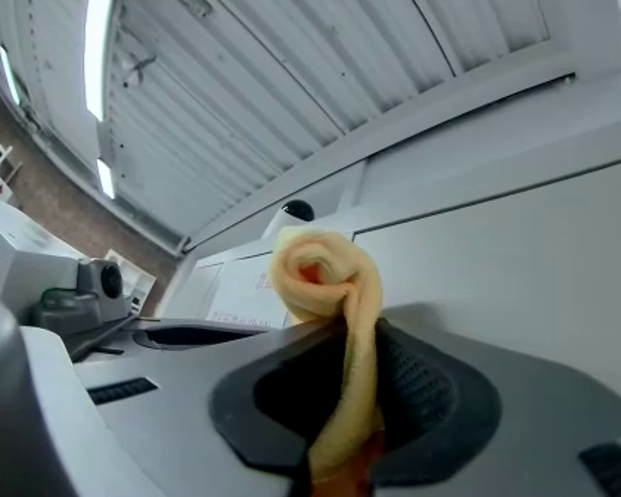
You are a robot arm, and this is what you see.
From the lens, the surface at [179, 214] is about 143.5 inches away.
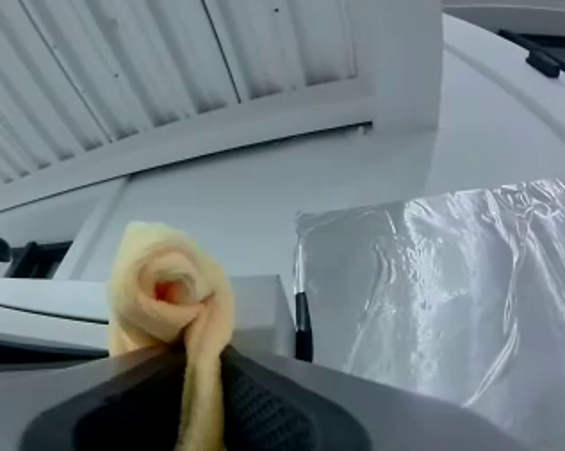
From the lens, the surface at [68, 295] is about 6.0 inches away.
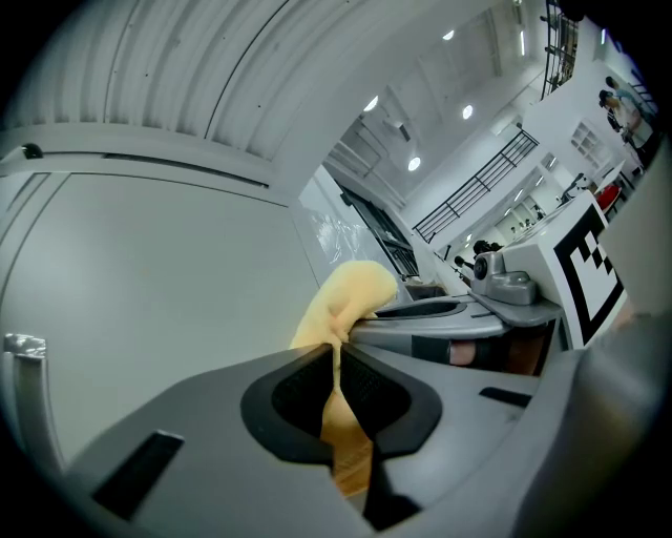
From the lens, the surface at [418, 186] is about 220.6 inches away.
